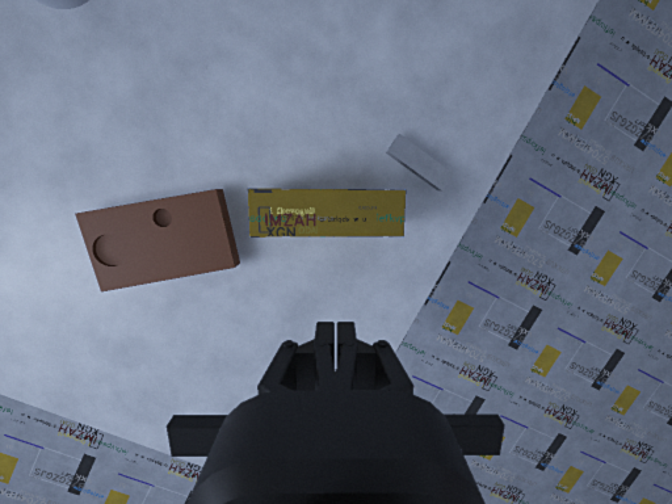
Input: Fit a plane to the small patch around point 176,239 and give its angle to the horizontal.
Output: 0°
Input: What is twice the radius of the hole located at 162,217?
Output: 2.0 cm
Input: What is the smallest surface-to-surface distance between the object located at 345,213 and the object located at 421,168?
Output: 3.4 cm
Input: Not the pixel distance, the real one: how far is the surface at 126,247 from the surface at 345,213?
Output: 23.9 cm
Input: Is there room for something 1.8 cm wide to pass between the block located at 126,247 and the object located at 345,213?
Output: yes
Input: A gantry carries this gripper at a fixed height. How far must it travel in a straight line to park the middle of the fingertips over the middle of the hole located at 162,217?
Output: 17.8 cm
